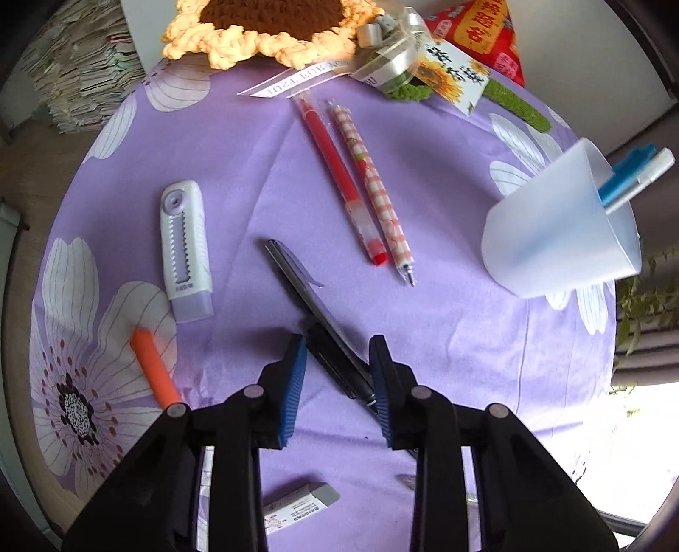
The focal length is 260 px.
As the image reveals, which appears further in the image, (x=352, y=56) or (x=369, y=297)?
(x=352, y=56)

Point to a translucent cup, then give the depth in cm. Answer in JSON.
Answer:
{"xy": [556, 229], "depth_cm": 9.2}

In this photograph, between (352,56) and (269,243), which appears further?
(352,56)

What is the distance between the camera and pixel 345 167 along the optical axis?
14.5cm

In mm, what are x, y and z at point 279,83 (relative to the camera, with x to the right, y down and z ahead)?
(-43, -136, 142)

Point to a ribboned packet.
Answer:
(407, 55)

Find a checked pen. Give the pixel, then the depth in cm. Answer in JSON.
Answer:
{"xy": [374, 191], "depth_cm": 14.3}

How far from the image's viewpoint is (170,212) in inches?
4.47

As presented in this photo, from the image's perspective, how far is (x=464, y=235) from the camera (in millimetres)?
155

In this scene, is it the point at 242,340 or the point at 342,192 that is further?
the point at 342,192

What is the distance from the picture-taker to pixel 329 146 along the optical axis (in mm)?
147

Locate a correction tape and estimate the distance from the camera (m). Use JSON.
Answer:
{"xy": [184, 246], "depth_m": 0.114}

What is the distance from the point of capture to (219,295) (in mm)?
123

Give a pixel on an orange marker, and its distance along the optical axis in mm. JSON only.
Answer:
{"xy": [155, 369], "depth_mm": 102}

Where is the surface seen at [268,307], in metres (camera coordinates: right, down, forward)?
(-0.036, 0.015, 0.127)

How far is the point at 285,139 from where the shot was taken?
149mm

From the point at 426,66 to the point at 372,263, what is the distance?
0.583 ft

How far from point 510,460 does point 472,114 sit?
257 mm

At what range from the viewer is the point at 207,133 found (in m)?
0.142

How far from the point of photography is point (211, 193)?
134mm

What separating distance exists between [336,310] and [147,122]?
208mm

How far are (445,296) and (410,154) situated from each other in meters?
0.098

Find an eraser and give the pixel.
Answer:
(299, 507)
